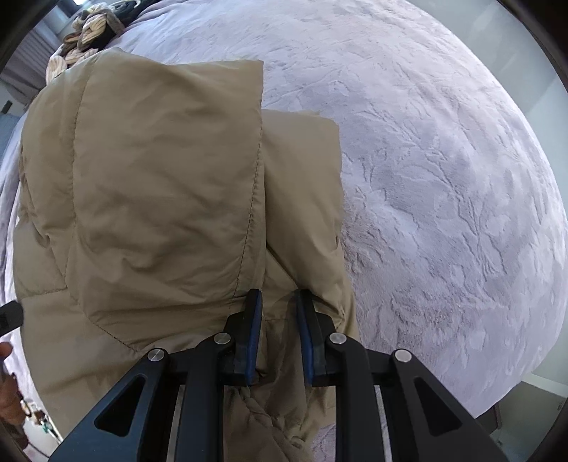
The surface at [178, 378] and the surface at [407, 151]: distance, in millimeters? Digits only. -> 217
Estimate how far the surface at [327, 406] lies from the bedspread @ [443, 177] in the physical scene. Give it in millimeters. Digits only. If it isn't there, say 'unknown'. -> 194
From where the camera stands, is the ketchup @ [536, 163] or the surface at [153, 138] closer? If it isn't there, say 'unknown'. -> unknown
In this picture, how far from the camera is the surface at [207, 283], in millimeters? Digits only. -> 98
